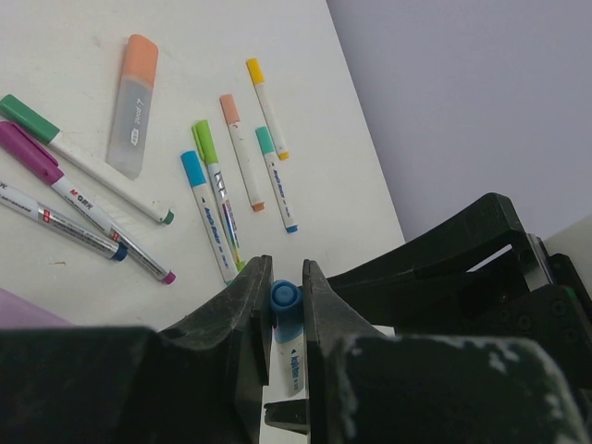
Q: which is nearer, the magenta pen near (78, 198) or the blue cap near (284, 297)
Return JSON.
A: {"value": "blue cap"}
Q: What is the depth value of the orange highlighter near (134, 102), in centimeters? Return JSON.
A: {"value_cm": 27}
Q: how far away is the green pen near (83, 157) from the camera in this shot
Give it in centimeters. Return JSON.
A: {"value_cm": 23}
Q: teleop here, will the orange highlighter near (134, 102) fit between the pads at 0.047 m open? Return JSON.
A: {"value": true}
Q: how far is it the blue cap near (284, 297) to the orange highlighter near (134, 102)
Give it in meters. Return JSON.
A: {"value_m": 0.21}
